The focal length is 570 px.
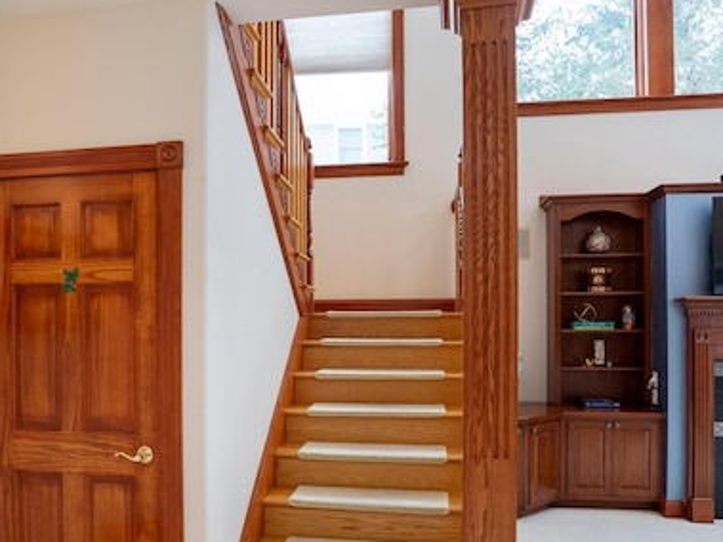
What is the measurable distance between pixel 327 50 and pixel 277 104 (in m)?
2.35

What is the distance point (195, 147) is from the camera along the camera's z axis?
2.19m

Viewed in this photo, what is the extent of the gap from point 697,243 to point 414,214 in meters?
2.16

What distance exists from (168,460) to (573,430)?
3.22 m

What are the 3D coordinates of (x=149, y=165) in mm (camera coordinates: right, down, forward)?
(-816, -399, 2198)

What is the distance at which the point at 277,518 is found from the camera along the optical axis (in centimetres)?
257

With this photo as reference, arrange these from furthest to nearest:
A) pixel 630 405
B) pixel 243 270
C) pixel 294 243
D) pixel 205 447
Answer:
1. pixel 630 405
2. pixel 294 243
3. pixel 243 270
4. pixel 205 447

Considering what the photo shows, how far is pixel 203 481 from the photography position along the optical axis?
208cm

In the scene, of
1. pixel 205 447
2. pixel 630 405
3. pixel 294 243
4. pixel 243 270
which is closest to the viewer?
pixel 205 447

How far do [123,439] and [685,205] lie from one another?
4141 mm

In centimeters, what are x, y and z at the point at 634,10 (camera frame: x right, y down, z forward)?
(235, -223, 533)

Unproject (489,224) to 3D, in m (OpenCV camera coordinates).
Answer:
(0.46, -0.16, 2.16)

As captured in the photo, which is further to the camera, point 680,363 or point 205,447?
point 680,363

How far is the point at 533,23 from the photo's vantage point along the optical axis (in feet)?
17.8

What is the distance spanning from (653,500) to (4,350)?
14.2 ft

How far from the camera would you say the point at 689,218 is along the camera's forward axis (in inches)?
173

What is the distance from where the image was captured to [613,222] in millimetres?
4960

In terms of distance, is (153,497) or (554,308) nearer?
(153,497)

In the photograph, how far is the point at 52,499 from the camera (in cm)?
219

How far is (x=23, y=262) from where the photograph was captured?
2265mm

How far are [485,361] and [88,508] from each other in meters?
1.66

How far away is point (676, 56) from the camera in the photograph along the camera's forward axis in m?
5.19

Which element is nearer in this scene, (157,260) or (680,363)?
(157,260)
